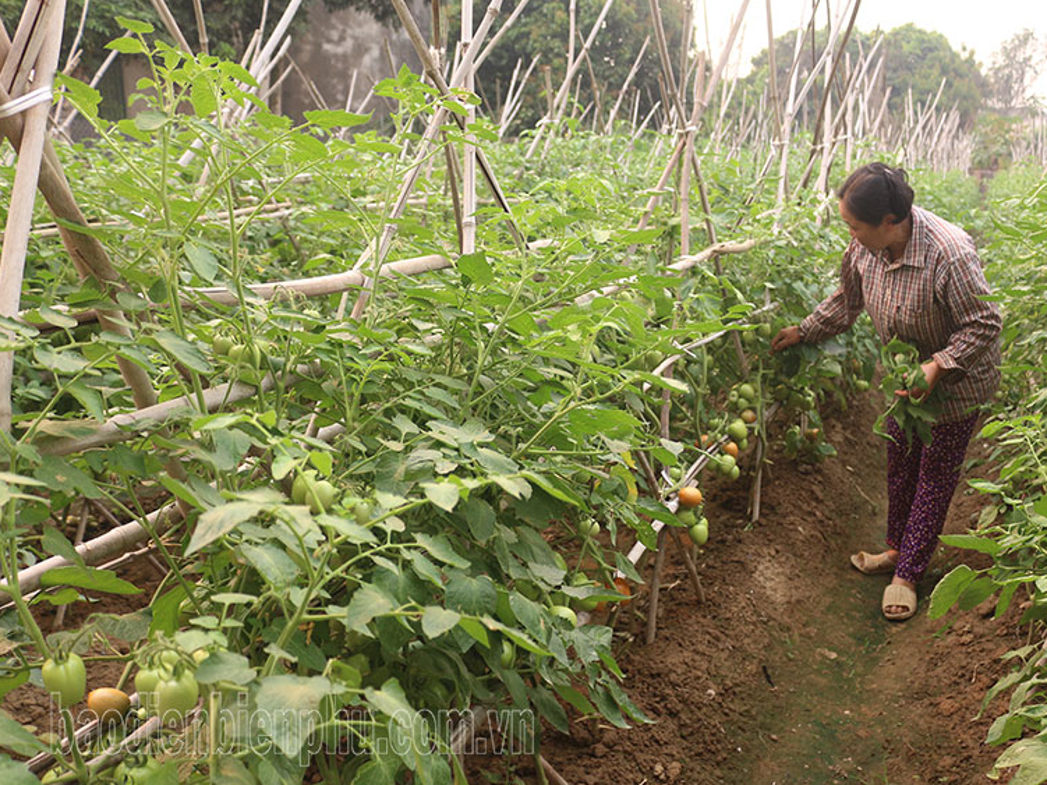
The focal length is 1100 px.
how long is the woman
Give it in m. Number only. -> 1.44
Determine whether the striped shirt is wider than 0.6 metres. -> No
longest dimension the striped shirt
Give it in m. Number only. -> 0.62
